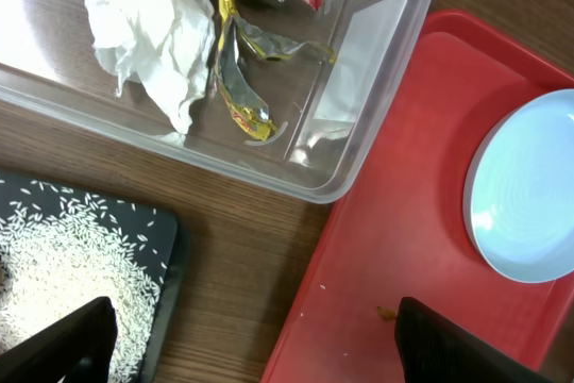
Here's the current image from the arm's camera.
Depth reading at the red tray at (397, 251), in inches?
Answer: 12.7 inches
In the wrist cam, what up/down offset separates the end effector's pointing axis from the white tissue at (153, 33), in inches?
Answer: 2.6 inches up
Need to know: does aligning with the red tray at (397, 251) require a leftward move of the jaws?
Answer: nope
How far left/right must the TCP travel to sit in line with the white tissue at (153, 33), in inches?
Answer: 2.7 inches to the left
tcp to the white tissue at (153, 33) along the approach axis, how far
Use inches.
Answer: 6.8 inches
